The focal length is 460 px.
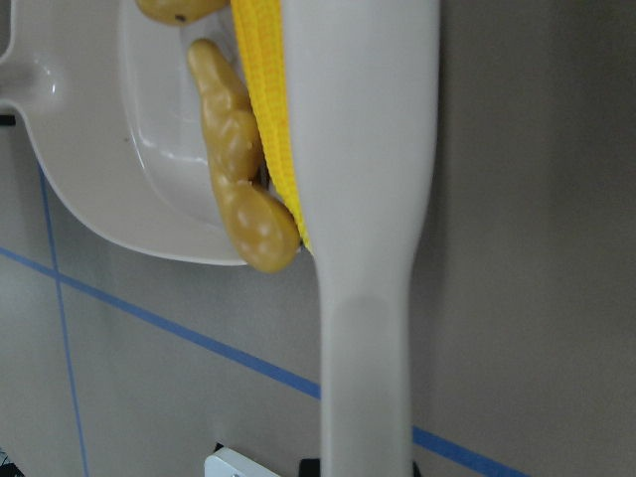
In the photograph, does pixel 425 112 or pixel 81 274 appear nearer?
pixel 425 112

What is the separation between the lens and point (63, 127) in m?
0.303

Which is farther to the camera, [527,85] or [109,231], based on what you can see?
[109,231]

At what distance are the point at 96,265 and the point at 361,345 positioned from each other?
0.395 m

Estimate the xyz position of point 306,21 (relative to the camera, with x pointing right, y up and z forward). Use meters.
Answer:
(-0.003, 0.053, 0.113)

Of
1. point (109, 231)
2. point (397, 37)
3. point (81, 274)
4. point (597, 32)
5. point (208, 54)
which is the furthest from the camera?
point (81, 274)

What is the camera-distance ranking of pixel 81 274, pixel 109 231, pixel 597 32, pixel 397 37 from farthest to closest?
pixel 81 274 > pixel 109 231 > pixel 597 32 > pixel 397 37

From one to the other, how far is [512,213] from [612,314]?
0.174 feet

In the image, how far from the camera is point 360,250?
112mm

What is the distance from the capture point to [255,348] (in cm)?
31.3

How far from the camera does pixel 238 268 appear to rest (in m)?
0.309

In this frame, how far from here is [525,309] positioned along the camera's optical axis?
0.195m

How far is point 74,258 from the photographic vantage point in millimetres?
467

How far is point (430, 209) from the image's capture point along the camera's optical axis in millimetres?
213

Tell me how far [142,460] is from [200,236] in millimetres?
302

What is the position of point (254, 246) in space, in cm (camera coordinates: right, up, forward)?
(-3.1, -0.5, 22.1)

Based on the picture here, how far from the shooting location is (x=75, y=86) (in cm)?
30.9

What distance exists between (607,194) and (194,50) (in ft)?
0.691

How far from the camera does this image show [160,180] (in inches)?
12.54

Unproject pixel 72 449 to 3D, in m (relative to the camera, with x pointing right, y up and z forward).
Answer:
(-0.316, -0.272, 0.585)

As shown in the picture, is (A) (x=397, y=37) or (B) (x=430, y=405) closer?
(A) (x=397, y=37)

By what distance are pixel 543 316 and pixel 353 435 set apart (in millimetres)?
117

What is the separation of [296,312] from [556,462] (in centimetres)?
15.2
